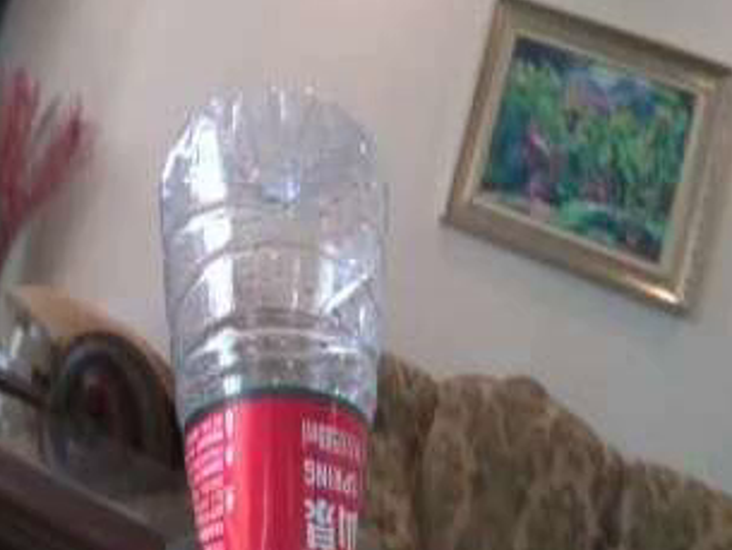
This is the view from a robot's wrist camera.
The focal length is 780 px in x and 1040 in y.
Prompt: Along the viewing direction, how far away is the spot at pixel (721, 262), in cm? Roughly is fine.
Response: 261 centimeters or so.

Prompt: Is the spot at pixel (567, 354) in excess of 200 centimeters from the lens? Reply YES or NO.
Response: YES

Prompt: distance camera the spot at pixel (666, 368)
(in cm) Roughly is fine.
Response: Its depth is about 256 centimeters.

Prompt: So how far away from us is the spot at pixel (267, 42) in this picture, in cm? Roughly is fine.
Response: I'd estimate 283 centimeters.

Prompt: If I'm looking through this camera, how far away is the spot at pixel (344, 22), in cm? Roughly is fine.
Response: The depth is 283 centimeters.

Prompt: From where this photo was taken, how far away is the spot at pixel (586, 219), in cm? Roughly is fine.
Response: 268 centimeters.

